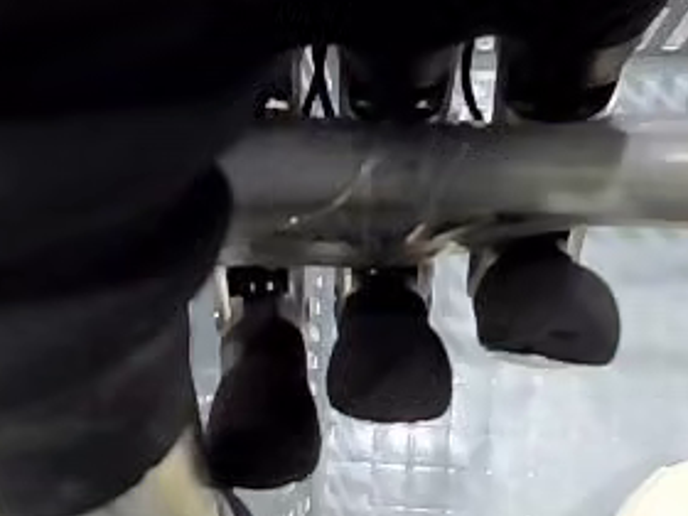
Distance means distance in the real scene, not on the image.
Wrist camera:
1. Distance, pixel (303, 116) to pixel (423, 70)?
Roughly 1.7 centimetres
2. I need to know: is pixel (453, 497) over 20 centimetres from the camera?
Yes
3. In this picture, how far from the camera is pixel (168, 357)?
Roughly 6.6 centimetres
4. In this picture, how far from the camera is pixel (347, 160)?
Roughly 10.7 centimetres
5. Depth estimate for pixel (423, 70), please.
Roughly 10.1 centimetres
